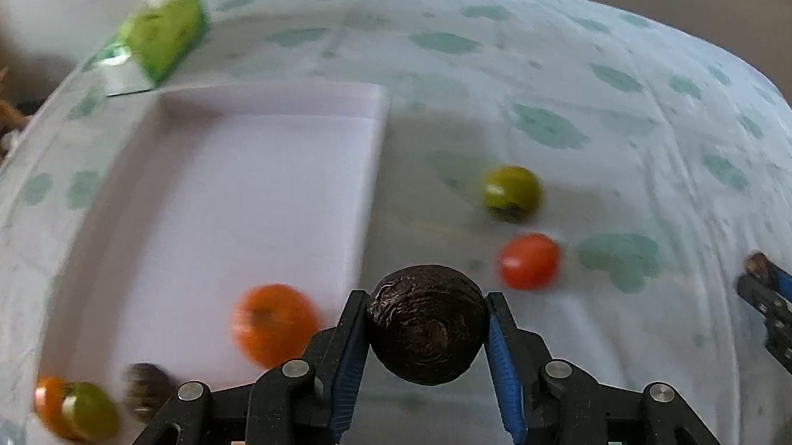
Jaw opening for the green tomato at [512, 188]?
A) 34 millimeters B) 18 millimeters C) 124 millimeters D) 65 millimeters
A)

What's the camera's distance to the dark brown round fruit at [428, 313]?
A) 170 millimeters B) 102 millimeters C) 62 millimeters D) 282 millimeters
B)

How far are the white tray at [234, 188] and the green tomato at [512, 188] from each other?
A) 180 millimeters B) 383 millimeters C) 816 millimeters D) 1738 millimeters
A)

Quick one: depth of the white tray?
A) 54 millimeters B) 219 millimeters C) 109 millimeters D) 441 millimeters
B)

